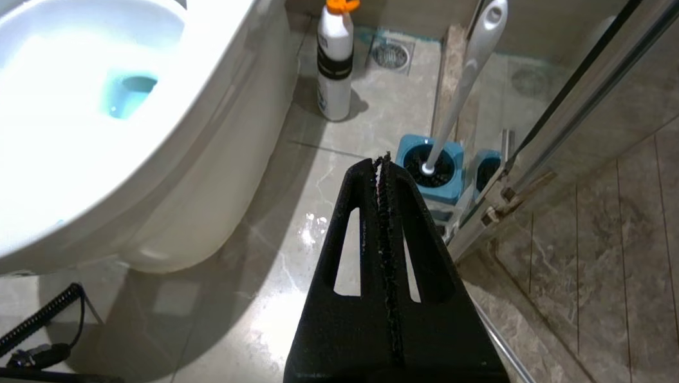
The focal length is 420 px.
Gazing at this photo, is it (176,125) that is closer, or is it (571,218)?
(176,125)

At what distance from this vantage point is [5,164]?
47.5cm

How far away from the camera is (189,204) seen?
61.4cm

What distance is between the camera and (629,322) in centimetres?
69.2

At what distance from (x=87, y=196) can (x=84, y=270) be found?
471 mm

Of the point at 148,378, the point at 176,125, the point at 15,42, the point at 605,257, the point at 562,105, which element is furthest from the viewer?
the point at 605,257

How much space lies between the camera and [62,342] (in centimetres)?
66.2

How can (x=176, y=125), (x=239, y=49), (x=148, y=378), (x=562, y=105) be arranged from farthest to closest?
1. (x=148, y=378)
2. (x=239, y=49)
3. (x=176, y=125)
4. (x=562, y=105)

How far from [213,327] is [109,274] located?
213 millimetres

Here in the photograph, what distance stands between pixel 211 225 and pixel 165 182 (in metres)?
0.266

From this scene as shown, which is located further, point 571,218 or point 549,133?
point 571,218

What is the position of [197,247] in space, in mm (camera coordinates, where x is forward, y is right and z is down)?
(690, -239, 94)

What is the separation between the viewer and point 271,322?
68.5 centimetres

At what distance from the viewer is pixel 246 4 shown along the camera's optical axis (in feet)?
1.450

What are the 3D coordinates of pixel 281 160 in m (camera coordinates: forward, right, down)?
(0.824, -0.116, -0.063)

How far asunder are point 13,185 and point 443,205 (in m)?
0.553

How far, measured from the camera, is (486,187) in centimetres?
48.0

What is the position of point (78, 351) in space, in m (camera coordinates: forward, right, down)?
(0.655, -0.421, 0.257)

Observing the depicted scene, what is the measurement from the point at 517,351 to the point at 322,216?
0.389 m

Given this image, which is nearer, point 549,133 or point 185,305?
point 549,133

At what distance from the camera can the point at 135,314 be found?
2.246ft

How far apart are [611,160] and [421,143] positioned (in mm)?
462

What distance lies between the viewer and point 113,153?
1.160ft
